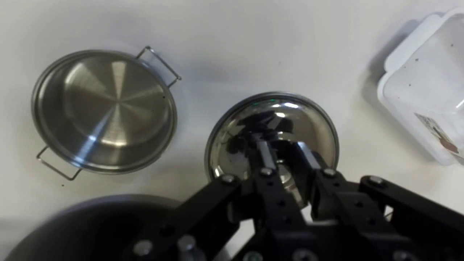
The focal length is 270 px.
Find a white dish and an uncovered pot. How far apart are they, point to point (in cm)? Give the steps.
White dish: at (424, 83), depth: about 25.9 cm
Uncovered pot: at (105, 109), depth: about 22.6 cm
Difference across the image: about 29.5 cm
Depth difference = 25.9 - 22.6 = 3.3 cm
Straight-line distance = sqrt(difference across the image^2 + depth difference^2) = sqrt(29.5^2 + 3.3^2) = 29.7 cm
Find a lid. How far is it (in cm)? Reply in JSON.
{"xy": [308, 124], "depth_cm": 19.0}
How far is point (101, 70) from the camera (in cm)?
21.1
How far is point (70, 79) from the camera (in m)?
0.21
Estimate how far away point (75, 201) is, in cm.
27.3
